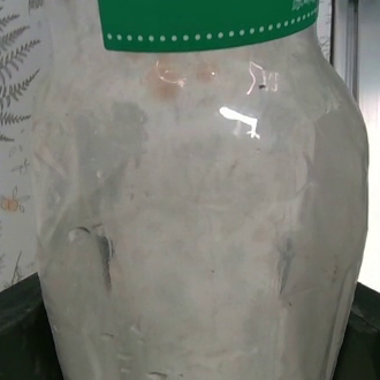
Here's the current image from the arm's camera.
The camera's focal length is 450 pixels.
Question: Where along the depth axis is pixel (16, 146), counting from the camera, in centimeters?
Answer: 39.5 centimeters

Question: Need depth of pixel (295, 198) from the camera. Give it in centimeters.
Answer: 6.3 centimeters

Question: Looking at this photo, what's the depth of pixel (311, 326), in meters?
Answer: 0.072 meters

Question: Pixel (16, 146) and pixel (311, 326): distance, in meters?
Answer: 0.371 meters

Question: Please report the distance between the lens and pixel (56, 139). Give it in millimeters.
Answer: 70 millimeters

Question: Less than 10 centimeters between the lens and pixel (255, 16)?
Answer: Yes

